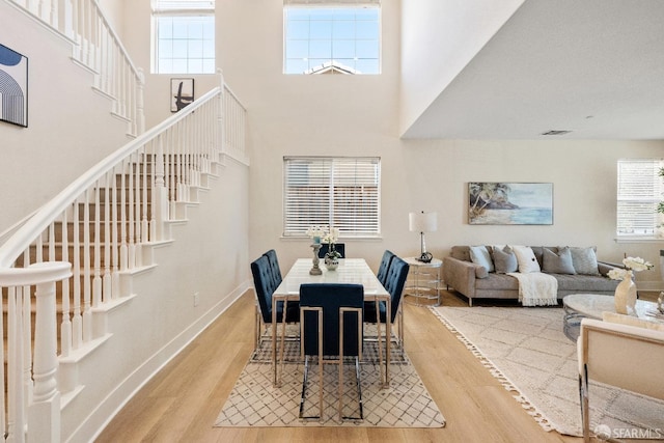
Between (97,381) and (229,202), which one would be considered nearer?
(97,381)

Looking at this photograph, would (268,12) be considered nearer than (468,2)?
No

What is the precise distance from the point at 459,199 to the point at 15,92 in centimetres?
541

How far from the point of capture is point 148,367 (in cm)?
246

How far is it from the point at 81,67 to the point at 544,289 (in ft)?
19.6

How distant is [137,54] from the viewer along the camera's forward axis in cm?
507

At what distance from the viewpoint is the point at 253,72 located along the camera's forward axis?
5117 mm

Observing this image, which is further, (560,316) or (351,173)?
(351,173)

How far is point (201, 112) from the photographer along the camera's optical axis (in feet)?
11.7

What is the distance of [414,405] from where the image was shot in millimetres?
2152

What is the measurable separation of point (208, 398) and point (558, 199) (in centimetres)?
580

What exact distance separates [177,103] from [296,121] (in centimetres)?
194

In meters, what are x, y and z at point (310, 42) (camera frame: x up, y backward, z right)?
(3.05, -5.23, -0.36)

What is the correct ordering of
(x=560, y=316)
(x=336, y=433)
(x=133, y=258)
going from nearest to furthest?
(x=336, y=433) < (x=133, y=258) < (x=560, y=316)

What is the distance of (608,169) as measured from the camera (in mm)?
5168

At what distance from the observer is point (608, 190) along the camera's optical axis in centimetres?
517

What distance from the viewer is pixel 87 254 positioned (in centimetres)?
182

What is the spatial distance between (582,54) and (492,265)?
3.15 metres

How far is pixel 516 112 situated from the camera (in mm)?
3678

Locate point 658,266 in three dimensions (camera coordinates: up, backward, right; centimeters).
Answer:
(-74, -511, 542)

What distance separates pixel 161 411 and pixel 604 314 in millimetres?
3012

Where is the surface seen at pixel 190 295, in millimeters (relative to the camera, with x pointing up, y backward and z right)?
(-752, -3137, -1445)

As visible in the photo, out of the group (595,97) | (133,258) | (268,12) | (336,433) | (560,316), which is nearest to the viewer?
(336,433)
